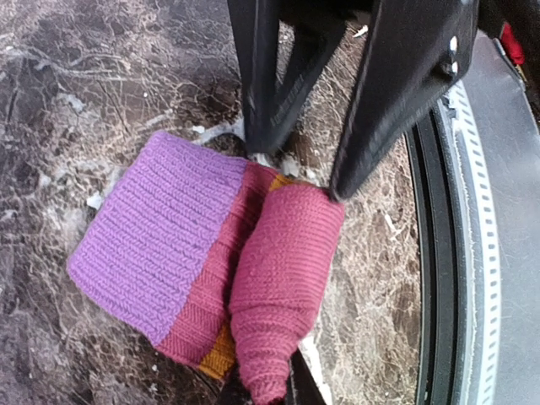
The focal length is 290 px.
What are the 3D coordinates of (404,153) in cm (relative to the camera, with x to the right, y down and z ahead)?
(9.4, -3.3, 17.5)

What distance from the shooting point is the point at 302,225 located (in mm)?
93

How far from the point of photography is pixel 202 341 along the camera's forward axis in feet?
0.278

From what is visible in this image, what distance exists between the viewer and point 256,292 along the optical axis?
84mm

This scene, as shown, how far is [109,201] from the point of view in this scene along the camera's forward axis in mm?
88

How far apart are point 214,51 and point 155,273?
0.377 ft

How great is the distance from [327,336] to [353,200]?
2.78 inches

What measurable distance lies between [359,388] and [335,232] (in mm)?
93

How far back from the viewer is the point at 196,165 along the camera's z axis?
0.104 metres

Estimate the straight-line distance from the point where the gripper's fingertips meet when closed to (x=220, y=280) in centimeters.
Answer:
3.1

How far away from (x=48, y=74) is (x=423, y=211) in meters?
0.227

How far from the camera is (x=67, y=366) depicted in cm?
8.1

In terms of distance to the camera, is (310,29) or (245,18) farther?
(310,29)

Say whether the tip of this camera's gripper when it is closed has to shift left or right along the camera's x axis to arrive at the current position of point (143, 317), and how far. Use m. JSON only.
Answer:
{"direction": "left", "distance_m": 0.040}

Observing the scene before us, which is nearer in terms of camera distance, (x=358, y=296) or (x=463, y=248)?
(x=358, y=296)

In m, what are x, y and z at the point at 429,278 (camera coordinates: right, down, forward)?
(0.107, 0.047, 0.161)

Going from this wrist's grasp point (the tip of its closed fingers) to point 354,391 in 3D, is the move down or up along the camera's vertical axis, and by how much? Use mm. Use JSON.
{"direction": "down", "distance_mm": 45}

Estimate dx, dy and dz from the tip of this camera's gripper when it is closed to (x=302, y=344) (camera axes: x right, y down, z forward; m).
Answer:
(0.016, 0.012, 0.029)

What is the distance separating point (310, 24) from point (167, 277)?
0.115 metres

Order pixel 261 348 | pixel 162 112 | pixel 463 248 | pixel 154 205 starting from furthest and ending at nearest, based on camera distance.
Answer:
1. pixel 463 248
2. pixel 162 112
3. pixel 154 205
4. pixel 261 348

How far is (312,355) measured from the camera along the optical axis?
12.0cm

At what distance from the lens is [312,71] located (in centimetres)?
11.2

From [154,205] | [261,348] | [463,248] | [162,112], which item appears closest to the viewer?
[261,348]

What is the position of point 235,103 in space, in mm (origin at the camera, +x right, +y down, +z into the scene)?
(-13, -49, 135)

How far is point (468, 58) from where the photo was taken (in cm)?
8.3

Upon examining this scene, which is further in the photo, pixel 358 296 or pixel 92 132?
pixel 358 296

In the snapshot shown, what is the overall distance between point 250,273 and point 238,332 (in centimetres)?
1.9
